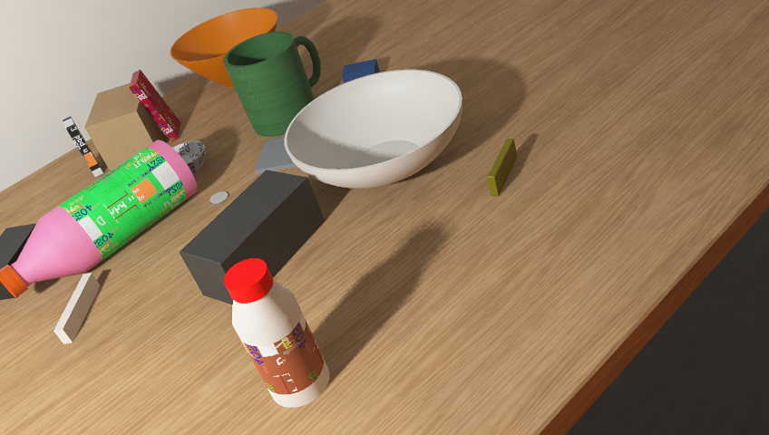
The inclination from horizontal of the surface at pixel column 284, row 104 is 89 deg.
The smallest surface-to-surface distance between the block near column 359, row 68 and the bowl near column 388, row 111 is 10.4 centimeters.
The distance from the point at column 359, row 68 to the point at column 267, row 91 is 13.6 centimeters.
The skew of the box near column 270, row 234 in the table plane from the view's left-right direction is 57 deg.
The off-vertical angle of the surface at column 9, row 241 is 90 deg.
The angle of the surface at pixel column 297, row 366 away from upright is 0 deg.
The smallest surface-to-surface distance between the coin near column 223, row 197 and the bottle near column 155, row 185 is 1.8 centimeters.
